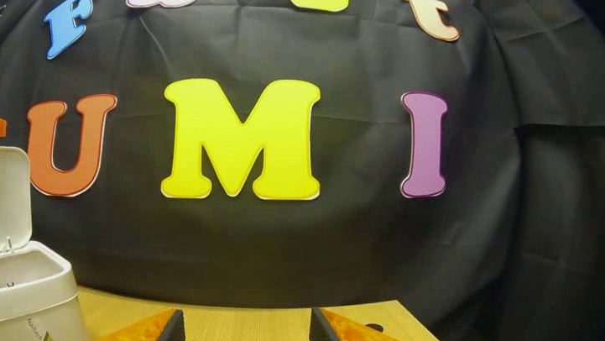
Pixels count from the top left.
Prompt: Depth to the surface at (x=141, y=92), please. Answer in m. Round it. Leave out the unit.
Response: 0.55

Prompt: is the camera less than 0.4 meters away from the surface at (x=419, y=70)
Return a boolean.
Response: False

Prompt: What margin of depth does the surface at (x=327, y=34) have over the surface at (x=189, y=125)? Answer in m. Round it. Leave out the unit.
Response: 0.10

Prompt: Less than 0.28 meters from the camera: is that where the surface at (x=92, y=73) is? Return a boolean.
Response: False

